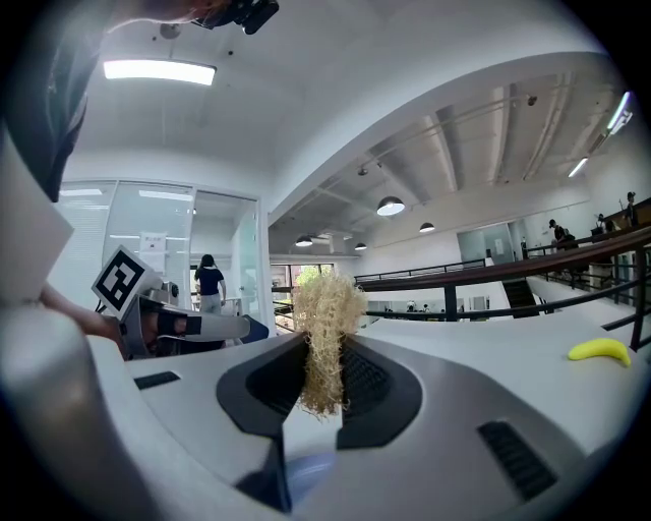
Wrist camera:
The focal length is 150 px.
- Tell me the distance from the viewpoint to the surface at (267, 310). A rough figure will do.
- ~7ft
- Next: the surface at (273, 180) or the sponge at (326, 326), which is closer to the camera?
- The sponge at (326, 326)
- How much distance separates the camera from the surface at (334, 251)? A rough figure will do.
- ~18ft
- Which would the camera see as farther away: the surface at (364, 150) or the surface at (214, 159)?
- The surface at (214, 159)
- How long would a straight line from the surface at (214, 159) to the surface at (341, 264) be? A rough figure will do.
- ~21ft
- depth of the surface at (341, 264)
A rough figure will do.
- ~24ft
